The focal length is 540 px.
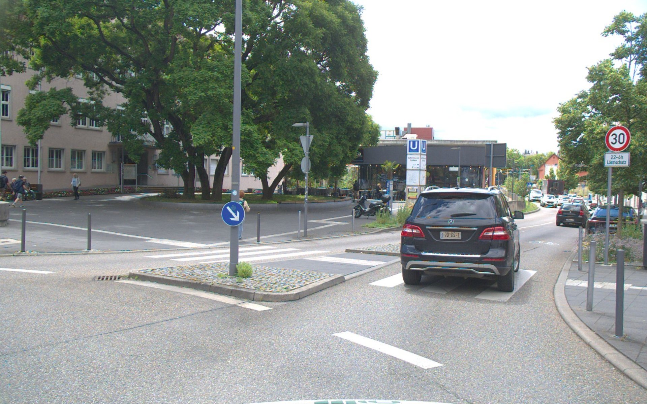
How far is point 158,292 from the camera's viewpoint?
8.61m

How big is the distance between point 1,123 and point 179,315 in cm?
3570

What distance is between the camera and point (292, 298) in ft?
26.4

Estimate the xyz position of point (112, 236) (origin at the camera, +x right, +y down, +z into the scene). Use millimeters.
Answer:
(-6906, 1149, 17349)

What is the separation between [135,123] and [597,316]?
25956 mm

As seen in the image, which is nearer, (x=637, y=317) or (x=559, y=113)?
(x=637, y=317)

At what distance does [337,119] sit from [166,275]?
24082 millimetres

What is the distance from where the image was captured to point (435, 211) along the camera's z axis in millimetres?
9059

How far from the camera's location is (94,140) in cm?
4295

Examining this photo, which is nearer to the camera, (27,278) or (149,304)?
(149,304)

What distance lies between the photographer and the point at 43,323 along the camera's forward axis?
21.3ft

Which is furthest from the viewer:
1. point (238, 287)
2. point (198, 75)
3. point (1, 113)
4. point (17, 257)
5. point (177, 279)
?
point (1, 113)

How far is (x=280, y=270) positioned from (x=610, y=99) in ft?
33.5

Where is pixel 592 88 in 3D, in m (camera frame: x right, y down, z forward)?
(7.16, -2.86, 14.74)

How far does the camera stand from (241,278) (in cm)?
892

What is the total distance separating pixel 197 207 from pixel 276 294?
2174 centimetres

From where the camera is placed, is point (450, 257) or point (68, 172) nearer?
point (450, 257)

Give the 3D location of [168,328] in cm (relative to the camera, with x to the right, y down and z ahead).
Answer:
(-186, 143, 631)

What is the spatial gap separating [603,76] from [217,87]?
1581 centimetres

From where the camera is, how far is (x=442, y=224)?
886cm

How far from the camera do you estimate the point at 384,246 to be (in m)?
16.3

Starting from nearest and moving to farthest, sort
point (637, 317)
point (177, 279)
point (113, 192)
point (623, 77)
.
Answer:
1. point (637, 317)
2. point (177, 279)
3. point (623, 77)
4. point (113, 192)

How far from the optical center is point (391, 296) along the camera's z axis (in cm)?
880
